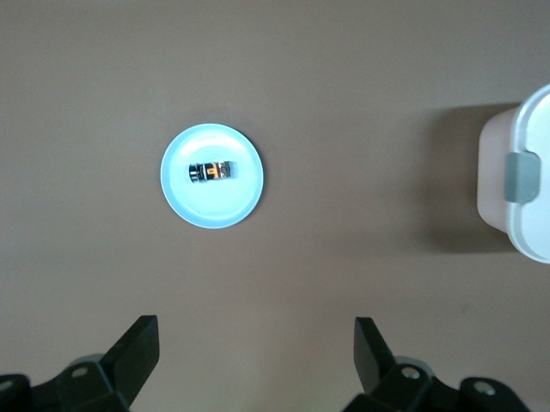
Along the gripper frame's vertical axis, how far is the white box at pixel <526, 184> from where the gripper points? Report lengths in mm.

The up/down move of the end effector in its own frame that lines it up with the white box at pixel <526, 184> is 71mm up.

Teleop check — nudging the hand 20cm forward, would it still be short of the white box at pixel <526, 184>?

Yes

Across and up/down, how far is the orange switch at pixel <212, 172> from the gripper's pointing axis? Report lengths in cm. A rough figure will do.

It's 10cm left and 9cm up in the gripper's frame.

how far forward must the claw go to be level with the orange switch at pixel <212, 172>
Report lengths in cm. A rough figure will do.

Approx. 41cm.

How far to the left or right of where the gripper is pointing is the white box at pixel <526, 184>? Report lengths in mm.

Close to 329mm right.

